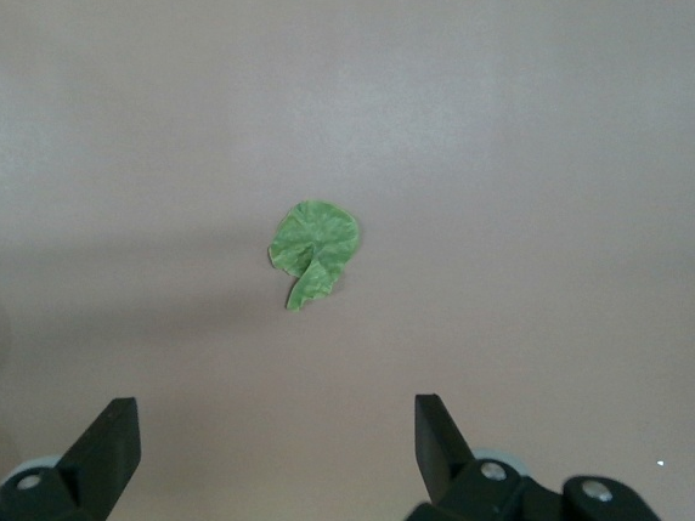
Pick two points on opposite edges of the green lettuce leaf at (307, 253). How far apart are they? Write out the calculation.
True size ~ 9.5 cm
Edges: (276, 235), (339, 273)
Size in the image = sqrt((339 - 276)**2 + (273 - 235)**2) = 74 px
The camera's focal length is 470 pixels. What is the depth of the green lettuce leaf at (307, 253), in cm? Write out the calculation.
Depth = focal length * true size / size in the image = 470 * 9.5 / 74 = 60.3 cm
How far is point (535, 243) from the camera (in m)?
0.607
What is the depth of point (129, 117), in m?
0.583
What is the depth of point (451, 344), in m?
0.624
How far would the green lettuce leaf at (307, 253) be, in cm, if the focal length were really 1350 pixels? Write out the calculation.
Depth = focal length * true size / size in the image = 1350 * 9.5 / 74 = 173.3 cm
